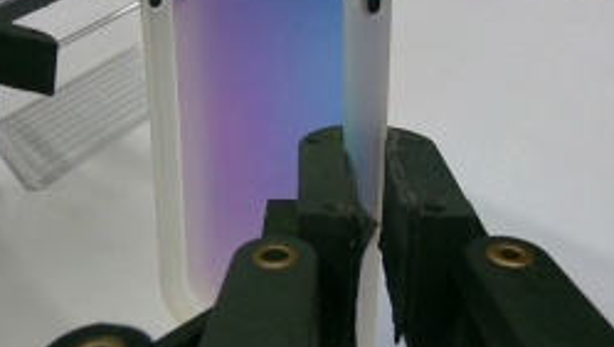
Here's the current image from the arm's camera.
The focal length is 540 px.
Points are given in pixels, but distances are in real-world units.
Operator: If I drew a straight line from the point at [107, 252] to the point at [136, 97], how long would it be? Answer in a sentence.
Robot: The actual distance between the point at [107, 252] and the point at [136, 97] is close to 13.3cm.
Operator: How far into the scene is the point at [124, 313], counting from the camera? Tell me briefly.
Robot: The depth at the point at [124, 313] is 24.4cm.
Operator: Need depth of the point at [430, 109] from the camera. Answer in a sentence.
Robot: The point at [430, 109] has a depth from the camera of 30.8cm.
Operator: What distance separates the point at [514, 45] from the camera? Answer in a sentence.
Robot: Looking through the camera, the point at [514, 45] is about 33.9cm away.
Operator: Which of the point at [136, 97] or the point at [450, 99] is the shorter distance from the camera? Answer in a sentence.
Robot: Between the point at [136, 97] and the point at [450, 99], the lens is nearest to the point at [450, 99].
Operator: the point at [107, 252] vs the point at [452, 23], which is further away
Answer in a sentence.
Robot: Between the point at [107, 252] and the point at [452, 23], the one lying at greater depth is the point at [452, 23].
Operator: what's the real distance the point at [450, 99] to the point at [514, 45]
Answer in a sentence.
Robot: The segment joining the point at [450, 99] and the point at [514, 45] has a length of 6.9cm.
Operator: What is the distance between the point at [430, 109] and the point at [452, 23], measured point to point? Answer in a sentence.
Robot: The vector from the point at [430, 109] to the point at [452, 23] has a length of 9.7cm.
